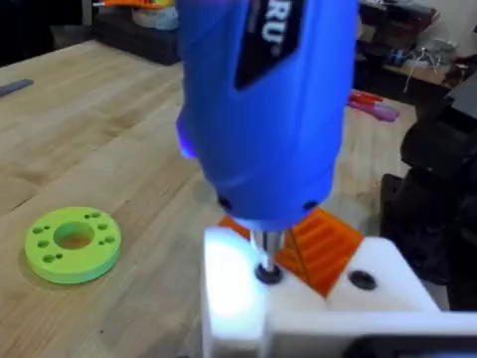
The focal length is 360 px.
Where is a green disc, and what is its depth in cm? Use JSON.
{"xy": [73, 238], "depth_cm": 36.6}
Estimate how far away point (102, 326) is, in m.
0.30
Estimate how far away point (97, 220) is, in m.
0.37
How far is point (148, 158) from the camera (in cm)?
51.5
